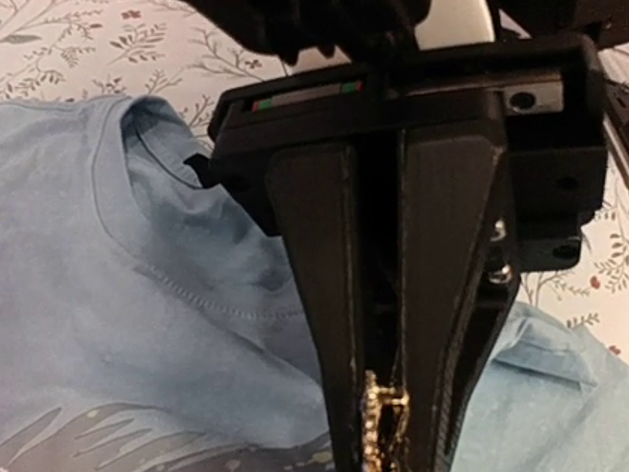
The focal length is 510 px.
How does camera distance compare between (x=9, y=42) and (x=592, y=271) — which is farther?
(x=9, y=42)

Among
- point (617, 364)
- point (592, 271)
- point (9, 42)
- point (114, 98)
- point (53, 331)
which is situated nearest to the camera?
point (53, 331)

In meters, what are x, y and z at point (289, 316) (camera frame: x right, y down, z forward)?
(-0.010, 0.033, 0.207)

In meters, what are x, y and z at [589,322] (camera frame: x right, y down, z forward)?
(0.139, 0.044, 0.231)

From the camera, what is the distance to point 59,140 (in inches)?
9.98

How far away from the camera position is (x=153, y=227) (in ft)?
0.740

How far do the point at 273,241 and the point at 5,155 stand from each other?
0.159 m

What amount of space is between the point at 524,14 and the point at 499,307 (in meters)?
0.122

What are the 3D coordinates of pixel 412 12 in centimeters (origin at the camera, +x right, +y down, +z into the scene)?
(1.5, -3.5, 7.4)

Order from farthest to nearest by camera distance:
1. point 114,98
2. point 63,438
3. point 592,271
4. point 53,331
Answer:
point 114,98 → point 592,271 → point 53,331 → point 63,438

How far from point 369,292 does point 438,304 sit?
19 millimetres

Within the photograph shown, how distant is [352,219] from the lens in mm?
103

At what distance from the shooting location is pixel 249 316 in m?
0.204

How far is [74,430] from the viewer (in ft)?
0.534

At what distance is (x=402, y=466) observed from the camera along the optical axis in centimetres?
8.4

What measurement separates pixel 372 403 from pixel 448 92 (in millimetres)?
67

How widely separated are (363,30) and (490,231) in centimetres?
4.4

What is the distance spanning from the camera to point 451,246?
92 millimetres

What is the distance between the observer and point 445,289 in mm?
90

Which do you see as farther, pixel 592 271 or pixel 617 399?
pixel 592 271

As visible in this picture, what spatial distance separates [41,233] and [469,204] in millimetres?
200

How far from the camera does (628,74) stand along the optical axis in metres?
0.456

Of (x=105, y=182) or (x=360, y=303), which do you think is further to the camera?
(x=105, y=182)
